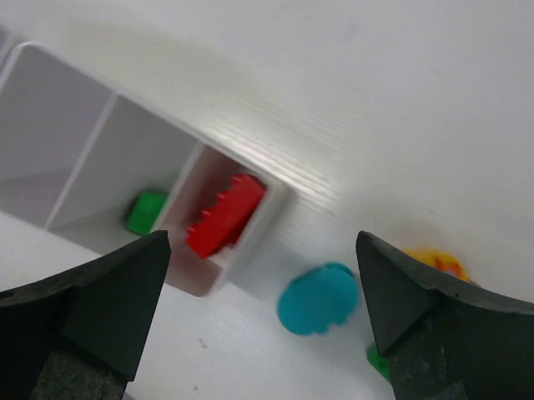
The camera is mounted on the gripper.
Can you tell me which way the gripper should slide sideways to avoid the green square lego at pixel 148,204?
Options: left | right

right

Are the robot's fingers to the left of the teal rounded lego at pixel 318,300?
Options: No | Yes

Yes

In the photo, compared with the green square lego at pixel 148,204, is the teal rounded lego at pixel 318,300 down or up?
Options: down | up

down

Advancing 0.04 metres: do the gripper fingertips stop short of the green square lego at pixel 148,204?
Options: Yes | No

Yes

